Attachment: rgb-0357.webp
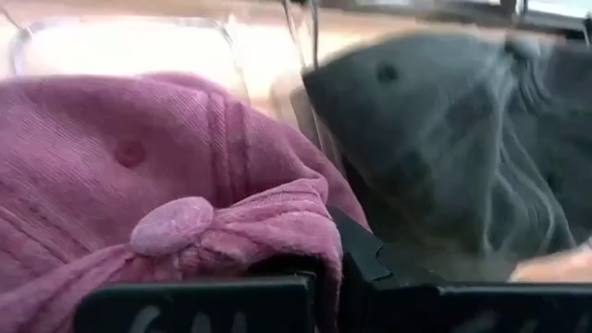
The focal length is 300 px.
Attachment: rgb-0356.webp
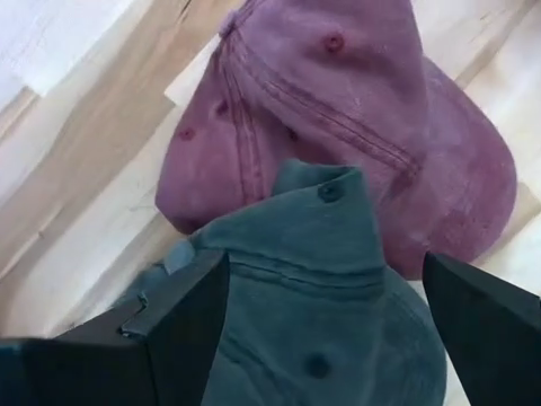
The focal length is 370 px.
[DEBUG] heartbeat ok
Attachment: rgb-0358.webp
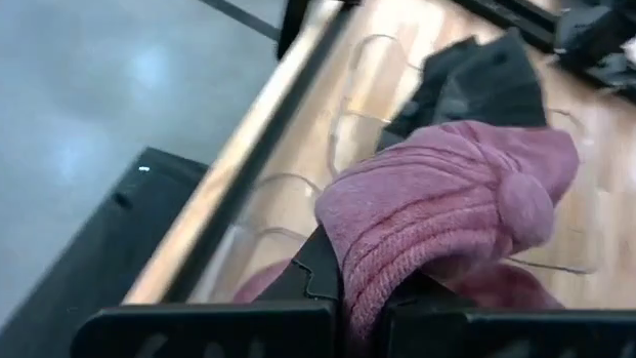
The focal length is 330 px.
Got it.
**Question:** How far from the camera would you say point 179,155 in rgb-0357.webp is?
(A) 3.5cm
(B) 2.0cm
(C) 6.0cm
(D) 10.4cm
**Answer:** (D) 10.4cm

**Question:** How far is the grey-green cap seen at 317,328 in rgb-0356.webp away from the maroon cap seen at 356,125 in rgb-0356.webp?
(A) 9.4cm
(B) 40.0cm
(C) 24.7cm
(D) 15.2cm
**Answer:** (A) 9.4cm

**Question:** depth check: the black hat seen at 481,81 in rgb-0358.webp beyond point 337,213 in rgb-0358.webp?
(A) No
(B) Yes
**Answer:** (B) Yes

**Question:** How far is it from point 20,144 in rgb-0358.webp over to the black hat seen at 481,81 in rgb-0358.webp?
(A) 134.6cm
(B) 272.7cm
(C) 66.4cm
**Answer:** (A) 134.6cm

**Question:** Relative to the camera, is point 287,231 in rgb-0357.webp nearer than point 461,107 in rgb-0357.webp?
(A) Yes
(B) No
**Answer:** (A) Yes

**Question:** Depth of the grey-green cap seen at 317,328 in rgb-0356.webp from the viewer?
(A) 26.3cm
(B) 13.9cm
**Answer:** (B) 13.9cm

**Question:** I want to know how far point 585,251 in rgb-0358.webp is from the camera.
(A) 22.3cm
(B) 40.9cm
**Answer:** (B) 40.9cm

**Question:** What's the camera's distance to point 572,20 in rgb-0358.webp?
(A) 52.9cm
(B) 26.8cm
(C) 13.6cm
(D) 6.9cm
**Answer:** (A) 52.9cm

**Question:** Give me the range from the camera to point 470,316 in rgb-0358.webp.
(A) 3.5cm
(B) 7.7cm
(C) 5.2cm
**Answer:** (A) 3.5cm

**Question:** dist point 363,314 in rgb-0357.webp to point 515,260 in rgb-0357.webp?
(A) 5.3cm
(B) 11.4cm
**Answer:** (B) 11.4cm

